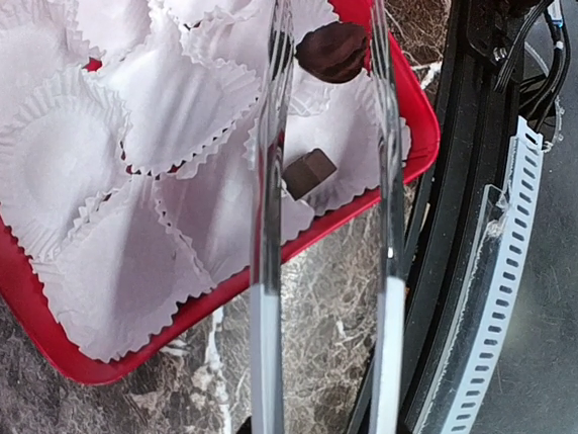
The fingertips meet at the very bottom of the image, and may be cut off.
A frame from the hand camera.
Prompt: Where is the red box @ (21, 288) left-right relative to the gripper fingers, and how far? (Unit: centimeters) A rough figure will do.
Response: 12 centimeters to the left to line up with the red box @ (21, 288).

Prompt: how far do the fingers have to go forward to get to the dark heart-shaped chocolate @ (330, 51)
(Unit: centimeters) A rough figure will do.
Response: 7 centimeters along the approach axis.

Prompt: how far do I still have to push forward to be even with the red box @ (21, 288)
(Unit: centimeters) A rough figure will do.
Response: The red box @ (21, 288) is 2 centimeters ahead.

